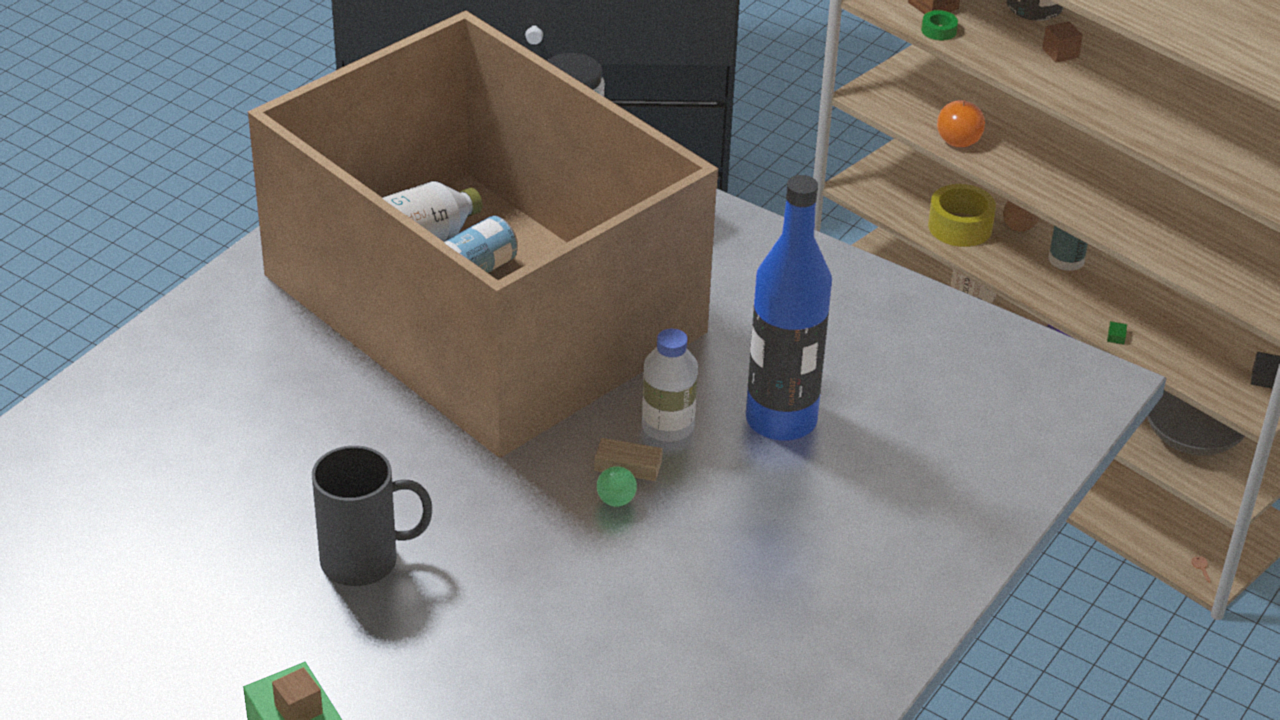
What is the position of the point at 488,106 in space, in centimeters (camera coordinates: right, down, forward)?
(-17.2, -28.8, 260.9)

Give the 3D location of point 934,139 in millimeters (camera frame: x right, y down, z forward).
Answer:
(445, -333, 3471)

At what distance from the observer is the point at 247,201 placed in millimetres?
4191

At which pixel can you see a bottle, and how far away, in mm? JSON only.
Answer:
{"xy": [790, 324], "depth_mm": 2275}

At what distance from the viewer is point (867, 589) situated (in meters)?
2.220

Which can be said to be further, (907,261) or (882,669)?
(907,261)

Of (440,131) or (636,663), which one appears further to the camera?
(440,131)

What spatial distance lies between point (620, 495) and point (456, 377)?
21.4 cm

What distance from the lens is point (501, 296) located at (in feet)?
7.256

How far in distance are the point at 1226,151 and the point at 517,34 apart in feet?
3.829

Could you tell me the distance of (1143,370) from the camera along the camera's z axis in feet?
8.127

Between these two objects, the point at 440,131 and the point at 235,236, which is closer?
the point at 440,131

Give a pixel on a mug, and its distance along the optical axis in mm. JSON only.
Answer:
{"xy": [360, 514], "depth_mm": 2144}

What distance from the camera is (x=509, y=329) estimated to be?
224.7 cm

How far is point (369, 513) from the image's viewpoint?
2.148 meters

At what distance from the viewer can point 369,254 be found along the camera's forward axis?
2358 millimetres

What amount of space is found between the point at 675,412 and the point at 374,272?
342 mm

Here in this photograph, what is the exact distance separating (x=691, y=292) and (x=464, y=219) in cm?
29.0

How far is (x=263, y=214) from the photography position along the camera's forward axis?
2495 millimetres
